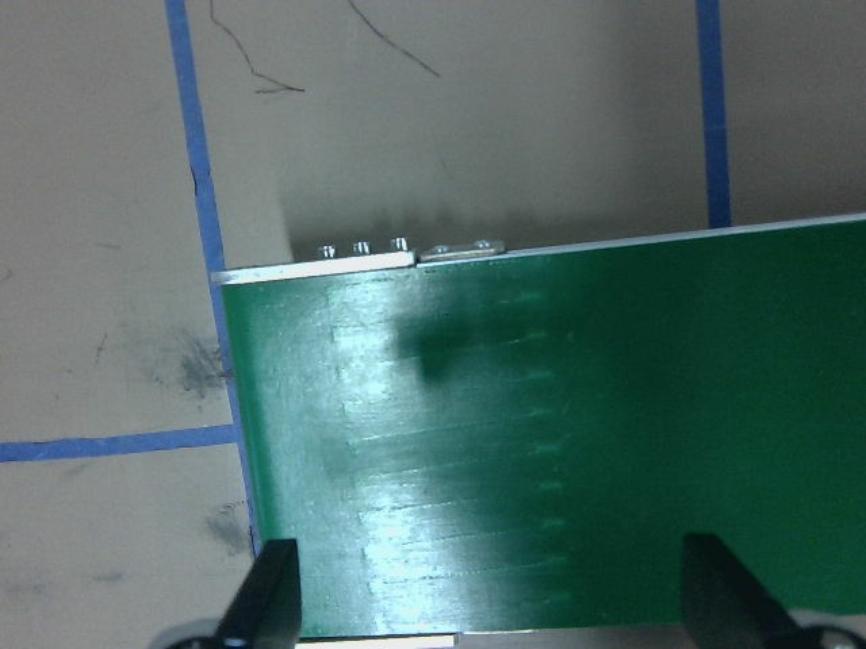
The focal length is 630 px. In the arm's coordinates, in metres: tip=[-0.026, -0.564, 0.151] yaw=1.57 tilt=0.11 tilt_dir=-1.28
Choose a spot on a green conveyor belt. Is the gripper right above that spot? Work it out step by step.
Green conveyor belt: pixel (491, 442)
Going straight down, the gripper lands at: (491, 445)
Offset right in the image ~ 0.000 m
Offset up in the image ~ 0.001 m
Image right, in the arm's axes = (cos(yaw), sin(yaw)) = (cos(1.57), sin(1.57)) = (0.001, 1.000)
Image up, in the arm's axes = (-sin(yaw), cos(yaw)) = (-1.000, 0.001)
Move = offset right * image right + offset up * image up = 0.000 * (0.001, 1.000) + 0.001 * (-1.000, 0.001) = (-0.001, 0.000) m
Target = tip + move = (-0.026, -0.564) + (-0.001, 0.000) = (-0.027, -0.564) m
Distance to move = sqrt((-0.001)**2 + 0.000**2) = 0.001 m
Lined up (within 0.02 m)? 0.001 < 0.02, so yes
